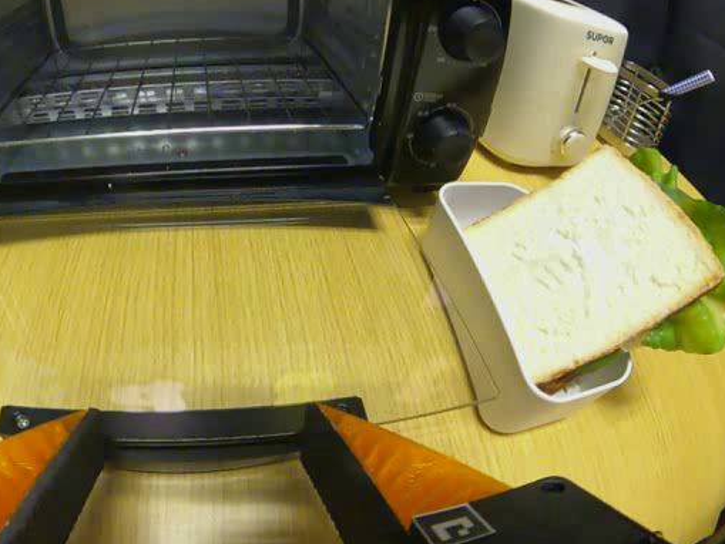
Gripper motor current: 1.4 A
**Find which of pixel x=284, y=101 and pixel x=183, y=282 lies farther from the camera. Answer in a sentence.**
Pixel x=284, y=101 is further away.

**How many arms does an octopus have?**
Eight arms

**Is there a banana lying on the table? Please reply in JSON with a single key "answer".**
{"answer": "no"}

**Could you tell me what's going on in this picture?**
A gripper with orange pads is over a wooden-looking table, near a sandwich with leafy greens resting in a white container, with an open black oven and a cream-coloured SUPOR appliance behind.

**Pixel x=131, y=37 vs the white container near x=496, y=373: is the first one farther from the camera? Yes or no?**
yes

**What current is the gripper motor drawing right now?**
1.4 A

